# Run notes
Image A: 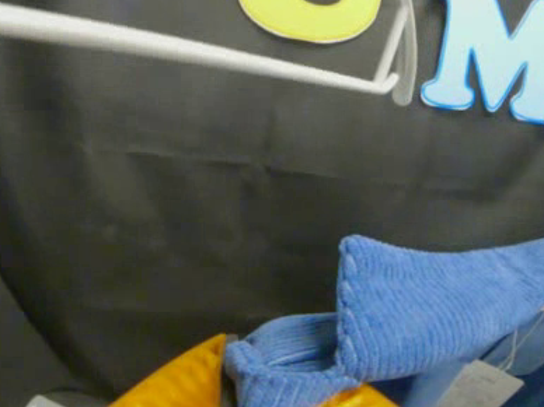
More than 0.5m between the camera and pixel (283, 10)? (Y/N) Y
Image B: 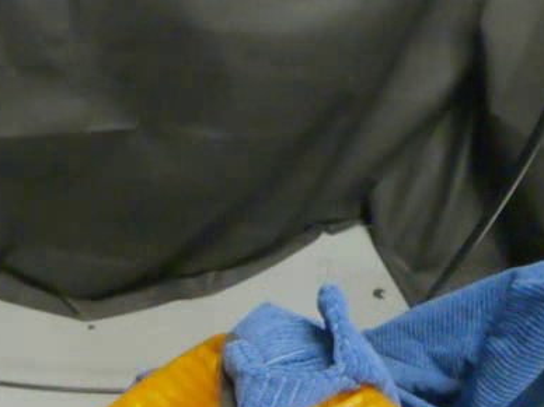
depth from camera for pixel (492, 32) around 0.844m
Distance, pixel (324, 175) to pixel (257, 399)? around 0.895m
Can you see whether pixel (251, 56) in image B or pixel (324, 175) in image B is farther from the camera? pixel (324, 175) in image B
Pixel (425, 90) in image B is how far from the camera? around 0.891m
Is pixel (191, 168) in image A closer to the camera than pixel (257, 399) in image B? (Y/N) N
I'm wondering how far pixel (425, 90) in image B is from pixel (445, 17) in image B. around 0.190m
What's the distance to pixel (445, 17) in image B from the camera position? around 0.841m
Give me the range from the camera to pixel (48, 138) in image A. around 0.767m
